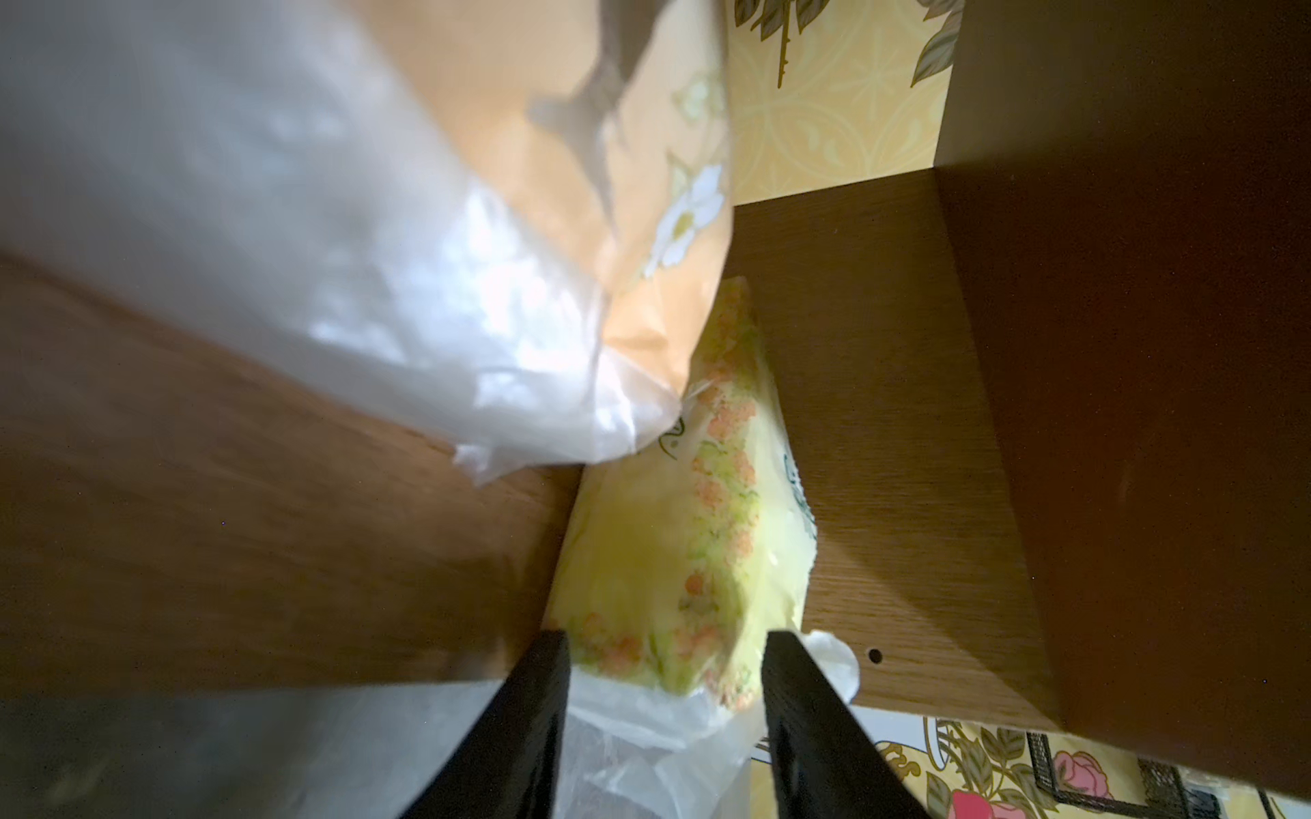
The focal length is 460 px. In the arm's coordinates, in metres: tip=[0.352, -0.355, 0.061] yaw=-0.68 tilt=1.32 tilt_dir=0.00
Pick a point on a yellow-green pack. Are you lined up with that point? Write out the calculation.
Yellow-green pack: pixel (674, 567)
Where the gripper would land if lowered vertically: (659, 656)
Offset right in the picture ≈ 0.005 m
Offset up in the picture ≈ 0.017 m
Picture right, in the arm's axes = (cos(yaw), sin(yaw)) = (cos(-0.68), sin(-0.68)) = (0.778, -0.629)
Picture up, in the arm's axes = (-sin(yaw), cos(yaw)) = (0.629, 0.778)
Move = offset right * picture right + offset up * picture up = 0.005 * (0.778, -0.629) + 0.017 * (0.629, 0.778) = (0.015, 0.010) m
Goal = tip + move = (0.352, -0.355) + (0.015, 0.010) = (0.367, -0.345) m
Distance to move = sqrt(0.015^2 + 0.010^2) = 0.018 m
Lined up (within 0.02 m)? 0.018 < 0.02, so yes
